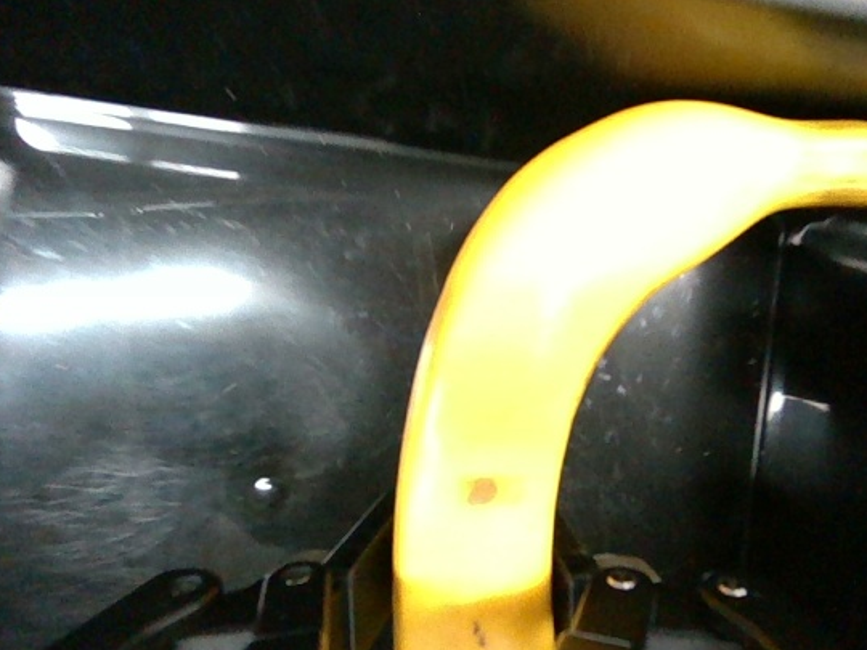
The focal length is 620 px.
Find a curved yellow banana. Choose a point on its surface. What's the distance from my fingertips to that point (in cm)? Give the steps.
Where the fingertips would meet: pixel (468, 548), depth ≈ 16.4 cm
Curved yellow banana: pixel (636, 198), depth ≈ 11.6 cm
Ahead = object depth - fingertip depth = 11.6 - 16.4 = -4.8 cm
Right of the fingertips ≈ 3.4 cm
Down from the fingertips ≈ -8.4 cm
Straight-line distance = √(ahead² + right² + down²) = √((-4.8)² + 3.4² + (-8.4)²) = 10.3 cm
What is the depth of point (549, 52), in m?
0.133
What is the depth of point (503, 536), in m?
0.115
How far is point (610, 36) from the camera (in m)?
0.125
